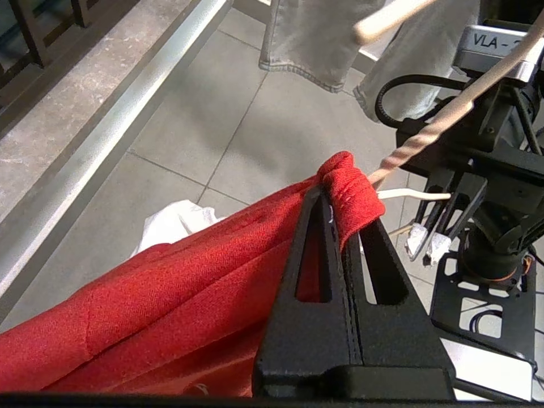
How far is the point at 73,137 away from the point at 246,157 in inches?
22.65

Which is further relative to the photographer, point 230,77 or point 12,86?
point 230,77

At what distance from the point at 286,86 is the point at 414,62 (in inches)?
38.05

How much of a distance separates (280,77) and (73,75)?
0.837m

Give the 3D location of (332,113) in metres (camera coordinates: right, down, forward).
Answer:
(0.253, -0.383, 1.531)

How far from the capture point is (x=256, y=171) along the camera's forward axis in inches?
51.04

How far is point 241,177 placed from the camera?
127.3cm

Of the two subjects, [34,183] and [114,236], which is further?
[114,236]

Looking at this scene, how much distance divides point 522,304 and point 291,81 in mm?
1285

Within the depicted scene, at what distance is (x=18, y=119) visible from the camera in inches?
33.08

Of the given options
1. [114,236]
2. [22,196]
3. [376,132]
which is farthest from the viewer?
[376,132]

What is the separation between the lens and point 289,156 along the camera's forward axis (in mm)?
1361

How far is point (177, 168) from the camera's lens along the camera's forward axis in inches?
49.32

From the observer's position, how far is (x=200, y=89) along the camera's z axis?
4.839 ft

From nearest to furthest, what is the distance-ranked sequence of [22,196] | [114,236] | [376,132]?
[22,196], [114,236], [376,132]

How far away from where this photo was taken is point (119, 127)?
1.158 m

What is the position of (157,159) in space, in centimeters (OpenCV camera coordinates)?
(-38.2, -14.9, 126.1)

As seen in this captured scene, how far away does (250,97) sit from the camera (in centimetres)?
149.3

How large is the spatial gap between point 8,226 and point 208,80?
96.2 cm

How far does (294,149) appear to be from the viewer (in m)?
1.383

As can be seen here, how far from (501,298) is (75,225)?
1086 mm

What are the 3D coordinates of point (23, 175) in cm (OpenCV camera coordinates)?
(-52.0, -5.9, 80.5)

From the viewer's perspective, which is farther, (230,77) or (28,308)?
(230,77)
